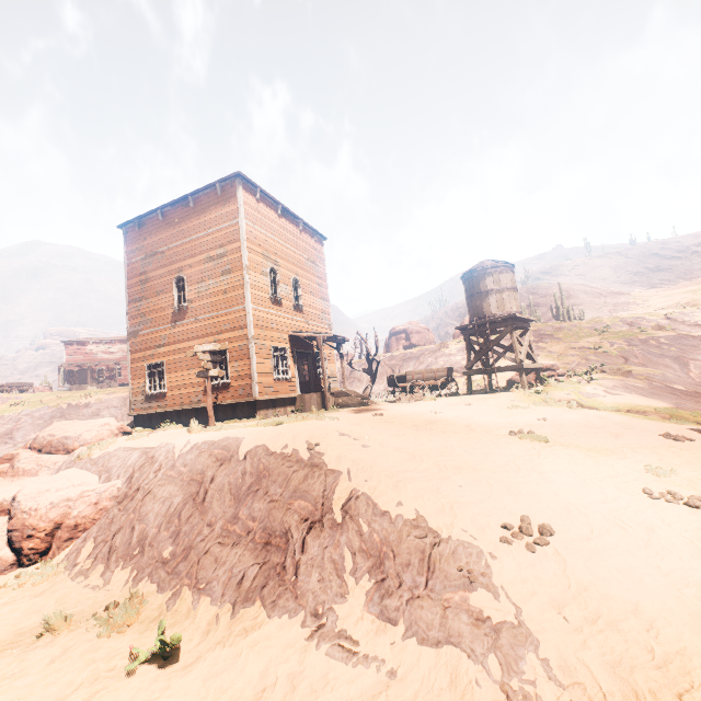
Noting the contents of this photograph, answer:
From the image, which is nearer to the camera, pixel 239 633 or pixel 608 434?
pixel 239 633

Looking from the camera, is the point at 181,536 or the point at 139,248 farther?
the point at 139,248

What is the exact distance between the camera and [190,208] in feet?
56.4

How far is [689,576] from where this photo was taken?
3.96 m

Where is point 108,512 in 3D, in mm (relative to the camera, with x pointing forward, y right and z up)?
(8359, -5760, -3853)

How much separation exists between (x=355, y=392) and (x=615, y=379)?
44.2 feet

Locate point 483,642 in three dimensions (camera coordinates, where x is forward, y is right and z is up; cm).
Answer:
(363, 138, -302)

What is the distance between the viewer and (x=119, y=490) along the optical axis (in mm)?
8789

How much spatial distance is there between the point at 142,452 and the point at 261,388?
5.91 m

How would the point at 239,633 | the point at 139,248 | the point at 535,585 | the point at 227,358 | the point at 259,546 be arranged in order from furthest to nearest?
the point at 139,248 > the point at 227,358 > the point at 259,546 > the point at 239,633 > the point at 535,585

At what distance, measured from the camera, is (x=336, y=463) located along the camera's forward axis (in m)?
6.93

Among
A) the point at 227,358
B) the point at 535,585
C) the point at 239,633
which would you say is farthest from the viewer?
the point at 227,358

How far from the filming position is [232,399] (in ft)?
50.2

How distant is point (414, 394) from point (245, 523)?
11.8m

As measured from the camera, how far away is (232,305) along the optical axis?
15.7 metres

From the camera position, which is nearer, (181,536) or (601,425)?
(181,536)

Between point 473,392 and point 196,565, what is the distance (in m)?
16.8

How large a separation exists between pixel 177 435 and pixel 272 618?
7508mm

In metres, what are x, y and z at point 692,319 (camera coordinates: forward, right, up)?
(29.58, 28.88, 2.63)

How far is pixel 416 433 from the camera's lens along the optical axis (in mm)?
9766

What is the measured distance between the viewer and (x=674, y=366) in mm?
22984

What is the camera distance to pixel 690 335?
26.5 m

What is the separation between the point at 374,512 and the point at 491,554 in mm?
1798
